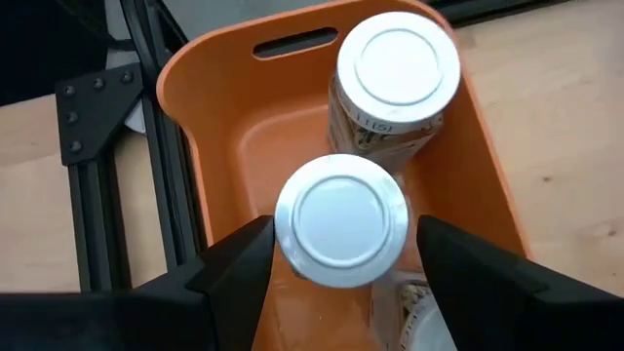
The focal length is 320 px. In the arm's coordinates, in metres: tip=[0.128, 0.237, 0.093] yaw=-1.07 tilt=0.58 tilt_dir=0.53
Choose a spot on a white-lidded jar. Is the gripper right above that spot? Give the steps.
White-lidded jar: pixel (340, 219)
Spot straight below the gripper: (343, 233)
Error right in the image ~ -0.001 m
Error up in the image ~ 0.004 m
Image right, in the arm's axes = (cos(yaw), sin(yaw)) = (cos(-1.07), sin(-1.07)) = (0.480, -0.877)
Image up, in the arm's axes = (-sin(yaw), cos(yaw)) = (0.877, 0.480)
Move = error right * image right + error up * image up = -0.001 * (0.480, -0.877) + 0.004 * (0.877, 0.480) = (0.003, 0.003) m
New position = tip + move = (0.128, 0.237) + (0.003, 0.003) = (0.131, 0.240) m
Distance to move = sqrt(0.003**2 + 0.003**2) = 0.004 m
Lined up (within 0.02 m)? 0.004 < 0.02, so yes
